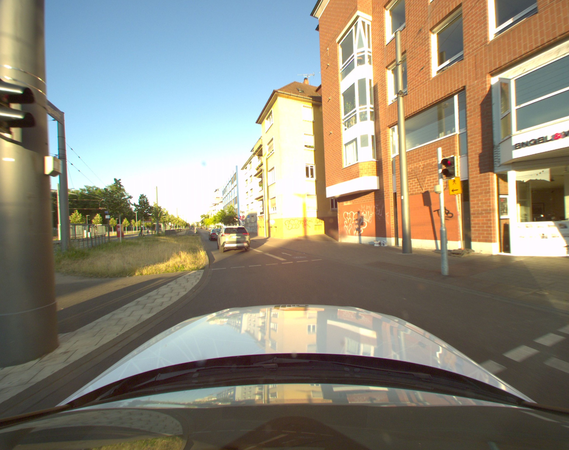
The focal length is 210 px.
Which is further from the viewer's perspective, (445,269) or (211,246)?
(211,246)

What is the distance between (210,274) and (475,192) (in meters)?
10.2

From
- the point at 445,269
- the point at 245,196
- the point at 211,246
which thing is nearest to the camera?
the point at 445,269

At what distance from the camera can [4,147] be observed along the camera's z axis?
2.50 m

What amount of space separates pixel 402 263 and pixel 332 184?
28.2 feet

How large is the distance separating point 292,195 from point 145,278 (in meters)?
17.4

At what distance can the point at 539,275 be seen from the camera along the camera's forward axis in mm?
5161

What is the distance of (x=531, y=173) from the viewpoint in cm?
860

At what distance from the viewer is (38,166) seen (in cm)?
266

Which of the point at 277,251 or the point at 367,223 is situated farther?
the point at 367,223

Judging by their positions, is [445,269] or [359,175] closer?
[445,269]

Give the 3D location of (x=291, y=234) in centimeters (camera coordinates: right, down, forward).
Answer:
(28, 107, 2241)

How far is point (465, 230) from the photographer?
878 cm

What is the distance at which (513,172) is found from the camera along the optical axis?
27.5 feet

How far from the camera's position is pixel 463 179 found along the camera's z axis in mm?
8802

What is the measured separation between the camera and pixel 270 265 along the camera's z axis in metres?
8.21

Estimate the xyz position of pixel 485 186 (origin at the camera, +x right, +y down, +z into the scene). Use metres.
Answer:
(7.31, -1.35, 7.90)

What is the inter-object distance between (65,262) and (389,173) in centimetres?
1745

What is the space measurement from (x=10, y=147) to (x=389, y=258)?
9595 mm

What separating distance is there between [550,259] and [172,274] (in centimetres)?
1158

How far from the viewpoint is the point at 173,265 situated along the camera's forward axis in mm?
8314

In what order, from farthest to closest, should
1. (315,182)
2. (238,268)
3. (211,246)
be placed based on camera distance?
(315,182)
(211,246)
(238,268)

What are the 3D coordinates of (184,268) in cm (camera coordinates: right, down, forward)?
(-383, 163, 788)
